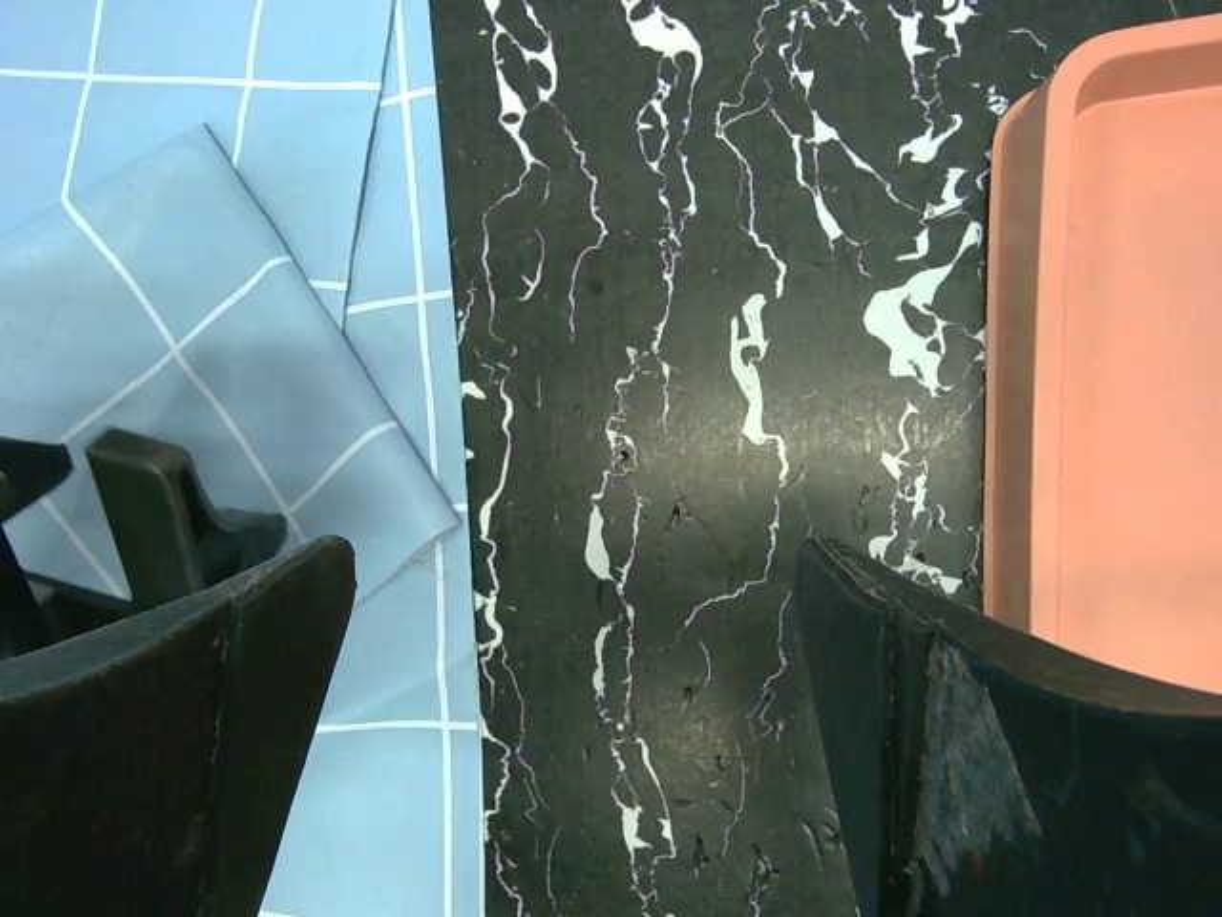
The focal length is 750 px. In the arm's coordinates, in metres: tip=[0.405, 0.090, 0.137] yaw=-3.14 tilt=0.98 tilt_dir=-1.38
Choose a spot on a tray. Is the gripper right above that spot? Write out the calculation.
Tray: pixel (1104, 205)
Where the gripper would land: (672, 536)
Offset right in the picture ≈ 0.134 m
Offset up in the picture ≈ 0.100 m
Picture right, in the arm's axes = (cos(yaw), sin(yaw)) = (cos(-3.14), sin(-3.14)) = (-1.000, -0.002)
Picture up, in the arm's axes = (-sin(yaw), cos(yaw)) = (0.002, -1.000)
Move = offset right · picture right + offset up · picture up = 0.134 · (-1.000, -0.002) + 0.100 · (0.002, -1.000) = (-0.134, -0.100) m
New position = tip + move = (0.405, 0.090) + (-0.134, -0.100) = (0.271, -0.010) m
Distance to move = √((-0.134)² + (-0.100)²) = 0.167 m
Lined up (within 0.02 m)? 0.167 ≥ 0.02, so no
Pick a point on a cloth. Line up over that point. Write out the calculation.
Cloth: pixel (107, 81)
Where the gripper would land: (672, 536)
Offset right in the picture ≈ -0.246 m
Offset up in the picture ≈ 0.197 m
Picture right, in the arm's axes = (cos(yaw), sin(yaw)) = (cos(-3.14), sin(-3.14)) = (-1.000, -0.002)
Picture up, in the arm's axes = (-sin(yaw), cos(yaw)) = (0.002, -1.000)
Move = offset right · picture right + offset up · picture up = -0.246 · (-1.000, -0.002) + 0.197 · (0.002, -1.000) = (0.246, -0.197) m
New position = tip + move = (0.405, 0.090) + (0.246, -0.197) = (0.651, -0.107) m
Distance to move = √(0.246² + (-0.197)²) = 0.315 m
Lined up before moving (within 0.02 m)? 0.315 ≥ 0.02, so no
